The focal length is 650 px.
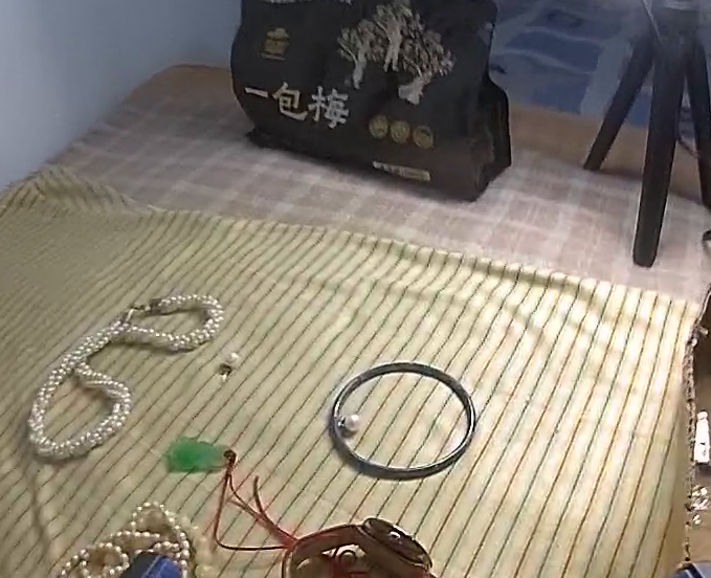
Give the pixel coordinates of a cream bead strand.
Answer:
[165, 520]

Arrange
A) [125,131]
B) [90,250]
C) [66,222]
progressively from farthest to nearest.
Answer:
1. [125,131]
2. [66,222]
3. [90,250]

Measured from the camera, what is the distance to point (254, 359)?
0.354 m

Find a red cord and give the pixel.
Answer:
(248, 519)

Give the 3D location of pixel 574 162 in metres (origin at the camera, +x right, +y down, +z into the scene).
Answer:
(0.180, -0.110, 0.513)

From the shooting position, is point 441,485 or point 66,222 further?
point 66,222

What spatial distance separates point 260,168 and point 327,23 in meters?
0.130

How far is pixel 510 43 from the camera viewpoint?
81.5 cm

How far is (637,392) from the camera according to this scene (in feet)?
1.018

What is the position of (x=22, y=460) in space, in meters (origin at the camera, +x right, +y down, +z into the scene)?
(-0.183, 0.086, 0.307)

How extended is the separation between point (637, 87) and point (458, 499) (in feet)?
1.102

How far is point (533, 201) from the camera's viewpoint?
46.8 centimetres

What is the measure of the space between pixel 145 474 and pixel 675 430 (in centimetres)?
26.1

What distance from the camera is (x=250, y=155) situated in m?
0.546

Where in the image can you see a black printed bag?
(374, 101)

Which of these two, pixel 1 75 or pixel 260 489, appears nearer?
pixel 260 489

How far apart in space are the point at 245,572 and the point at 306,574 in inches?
1.05

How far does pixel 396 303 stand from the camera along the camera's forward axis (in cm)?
38.1

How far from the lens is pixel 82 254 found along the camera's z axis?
44.7 cm

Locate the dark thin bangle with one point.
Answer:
(405, 422)

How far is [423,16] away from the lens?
43.2cm

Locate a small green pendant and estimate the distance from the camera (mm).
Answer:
[193,453], 305 mm
